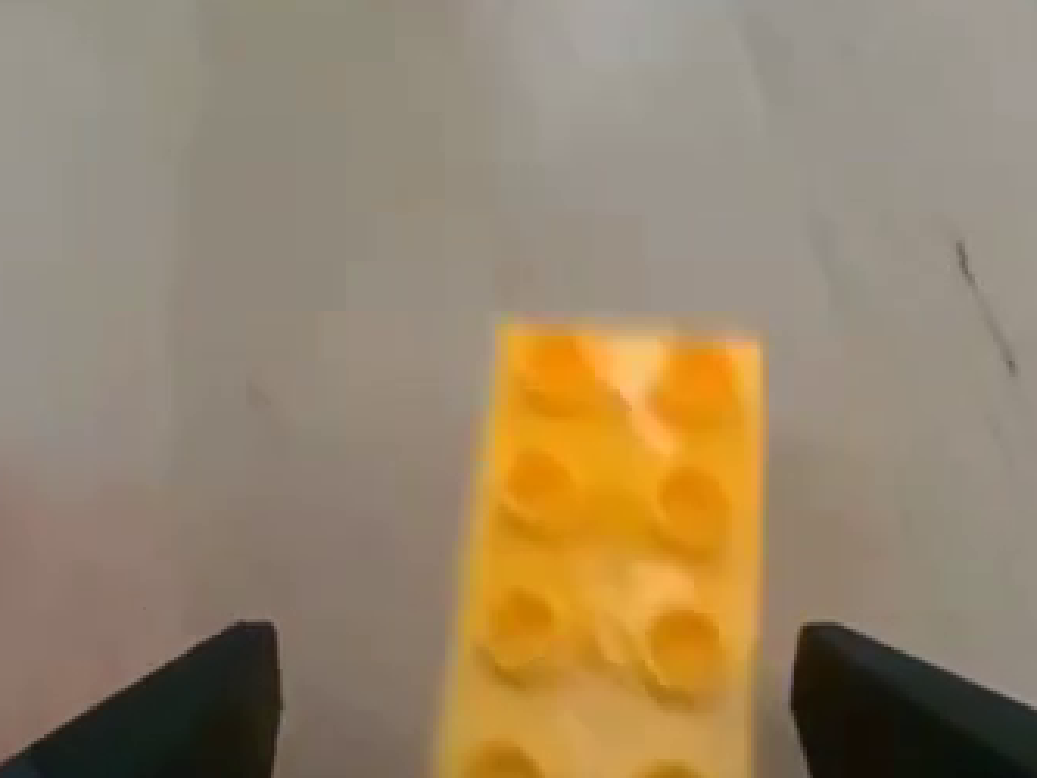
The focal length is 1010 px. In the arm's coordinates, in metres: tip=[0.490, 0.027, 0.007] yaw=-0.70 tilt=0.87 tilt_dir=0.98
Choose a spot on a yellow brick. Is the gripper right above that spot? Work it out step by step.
Yellow brick: pixel (602, 648)
Where the gripper would land: (538, 685)
Error right in the picture ~ 0.006 m
Error up in the picture ~ 0.000 m
Picture right, in the arm's axes = (cos(yaw), sin(yaw)) = (cos(-0.70), sin(-0.70)) = (0.765, -0.644)
Picture up, in the arm's axes = (-sin(yaw), cos(yaw)) = (0.644, 0.765)
Move = error right * picture right + error up * picture up = 0.006 * (0.765, -0.644) + 0.000 * (0.644, 0.765) = (0.005, -0.004) m
Target = tip + move = (0.490, 0.027) + (0.005, -0.004) = (0.495, 0.023) m
Distance to move = sqrt(0.005**2 + (-0.004)**2) = 0.006 m
Lined up (within 0.02 m)? 0.006 < 0.02, so yes
